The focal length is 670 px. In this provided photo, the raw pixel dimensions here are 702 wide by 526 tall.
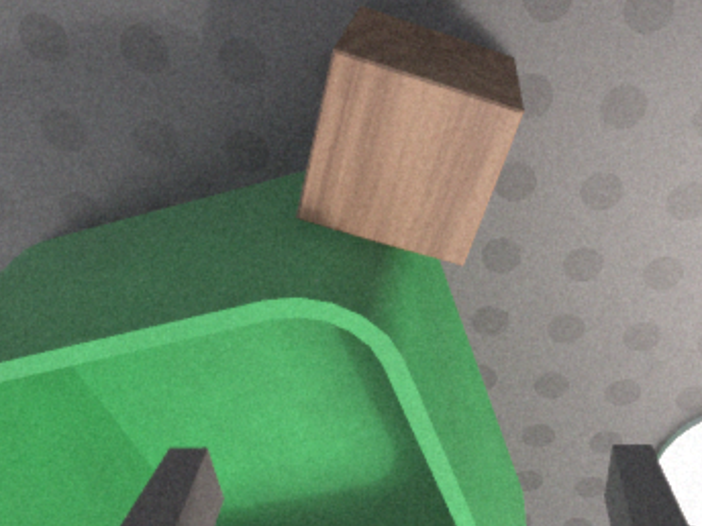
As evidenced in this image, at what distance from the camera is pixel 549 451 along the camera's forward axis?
0.326 m

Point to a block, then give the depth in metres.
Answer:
(409,135), 0.190 metres

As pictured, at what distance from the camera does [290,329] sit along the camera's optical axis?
30.3 centimetres

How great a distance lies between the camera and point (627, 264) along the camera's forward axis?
0.860 feet

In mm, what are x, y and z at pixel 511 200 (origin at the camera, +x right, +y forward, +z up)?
(63, 255, 24)

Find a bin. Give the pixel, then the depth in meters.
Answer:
[288,437], 0.341 meters

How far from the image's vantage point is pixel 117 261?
0.251 metres

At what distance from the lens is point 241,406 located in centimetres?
33.3

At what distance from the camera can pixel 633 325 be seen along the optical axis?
0.911ft

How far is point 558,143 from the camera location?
24.0 centimetres

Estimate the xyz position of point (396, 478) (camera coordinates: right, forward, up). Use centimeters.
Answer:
(2.5, 34.7, -11.1)

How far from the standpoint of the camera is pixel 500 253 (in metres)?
0.269
